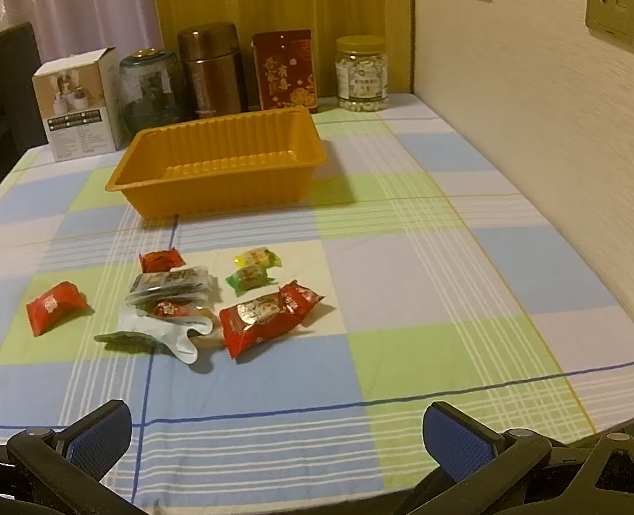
The camera is separated from the spot at pixel (494, 417) by 303 millimeters.
The spot at pixel (535, 401) sits 312 millimeters from the camera.
The spot at pixel (553, 65) is at a depth of 450 millimeters.
The camera sees the spot at pixel (357, 341) at a depth of 374 millimeters.
The spot at pixel (613, 303) is at a depth of 394 millimeters.
From the viewpoint of this photo, the spot at pixel (171, 185) is 508 millimeters away.
Seen from the camera, the spot at pixel (14, 108) lies at a depth of 844 millimeters.
